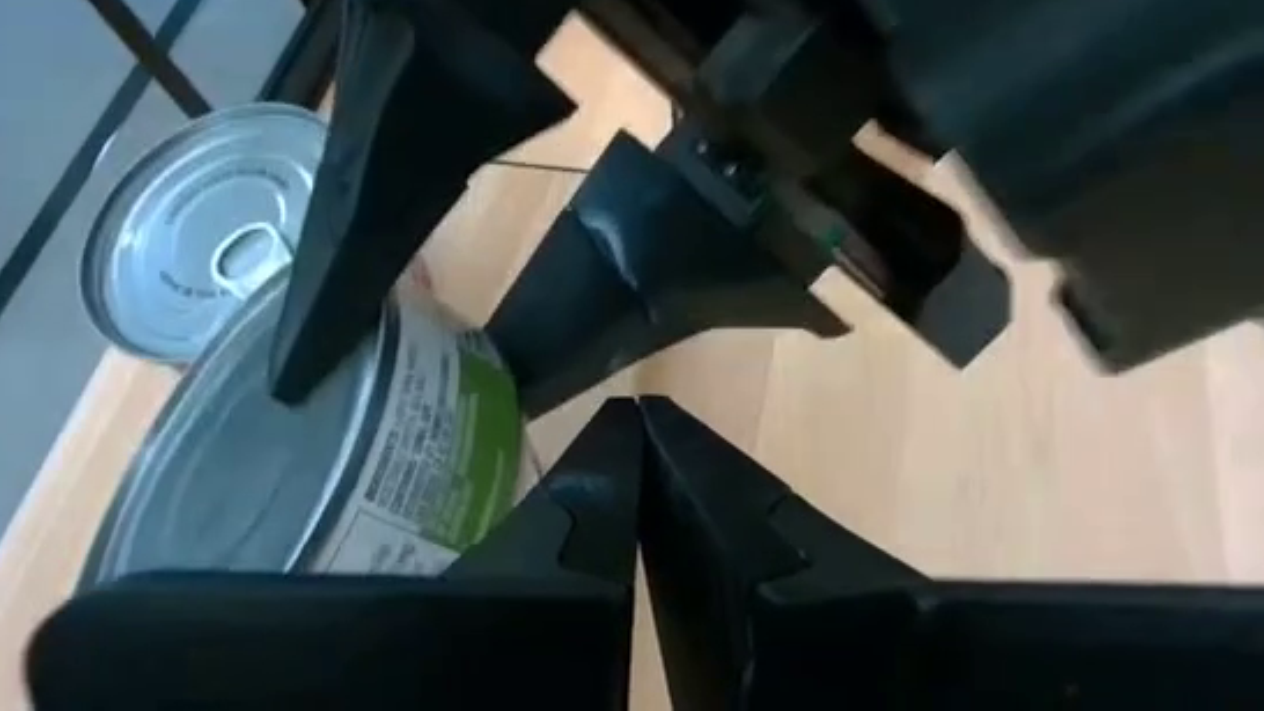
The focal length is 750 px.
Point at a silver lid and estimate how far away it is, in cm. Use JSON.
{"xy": [195, 232], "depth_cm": 21.7}
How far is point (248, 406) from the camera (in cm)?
13.3
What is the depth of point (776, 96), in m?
0.098
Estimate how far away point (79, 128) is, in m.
1.774
